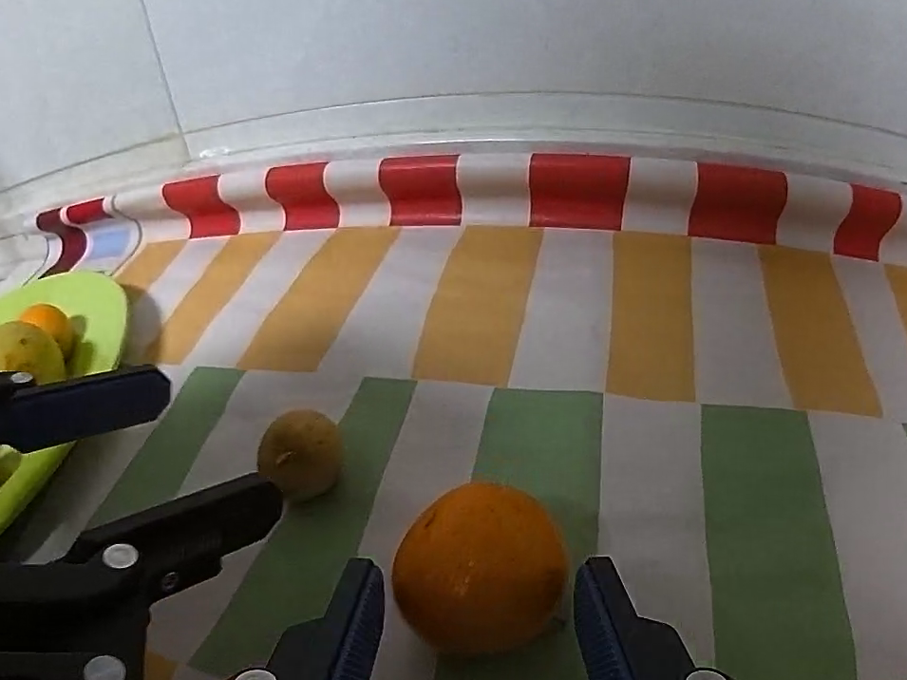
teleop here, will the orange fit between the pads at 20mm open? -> No.
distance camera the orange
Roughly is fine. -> 117mm.
